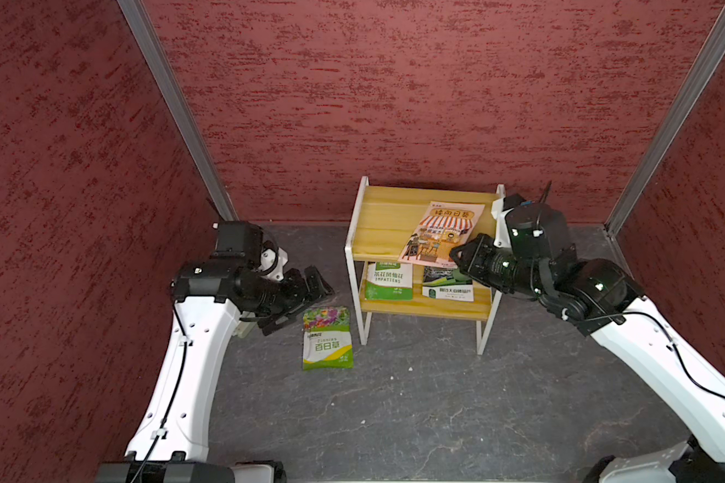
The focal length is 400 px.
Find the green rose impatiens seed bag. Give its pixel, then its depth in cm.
(385, 280), 89.2 cm
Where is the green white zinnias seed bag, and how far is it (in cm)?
(328, 338), 97.3 cm
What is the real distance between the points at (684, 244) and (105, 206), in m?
1.255
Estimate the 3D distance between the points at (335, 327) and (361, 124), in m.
0.516
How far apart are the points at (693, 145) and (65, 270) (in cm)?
130.5
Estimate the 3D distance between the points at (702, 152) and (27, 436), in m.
1.380
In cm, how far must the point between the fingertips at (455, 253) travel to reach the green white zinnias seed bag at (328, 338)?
44.6
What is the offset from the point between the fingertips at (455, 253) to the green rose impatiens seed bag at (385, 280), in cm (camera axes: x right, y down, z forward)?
-13.1, 5.7, 20.6
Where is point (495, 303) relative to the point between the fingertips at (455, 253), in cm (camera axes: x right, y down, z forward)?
9.2, 9.8, 10.1
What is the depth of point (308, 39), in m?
0.845
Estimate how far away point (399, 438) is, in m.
0.837
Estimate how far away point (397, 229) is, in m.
0.765
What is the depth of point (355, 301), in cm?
82.3
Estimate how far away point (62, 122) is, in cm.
64.9
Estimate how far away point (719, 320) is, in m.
0.856
